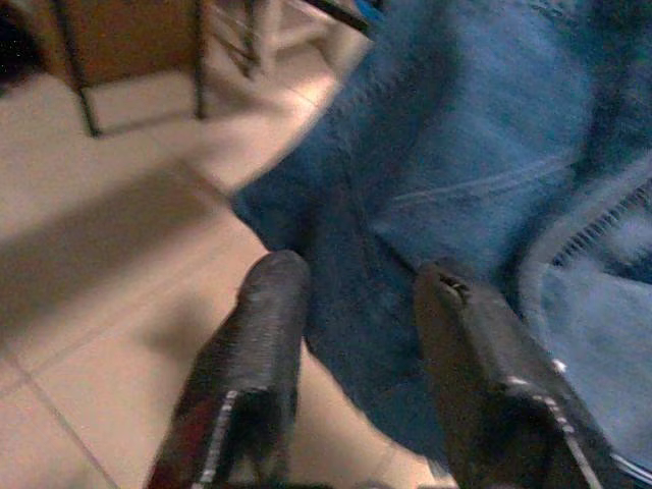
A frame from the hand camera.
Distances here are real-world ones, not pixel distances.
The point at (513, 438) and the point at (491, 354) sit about 1.3 cm from each other.
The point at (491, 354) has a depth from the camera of 6.3 cm.
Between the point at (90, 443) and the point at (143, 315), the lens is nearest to the point at (90, 443).
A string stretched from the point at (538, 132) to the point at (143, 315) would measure 78.7 cm.
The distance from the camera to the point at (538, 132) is 18.8 cm.
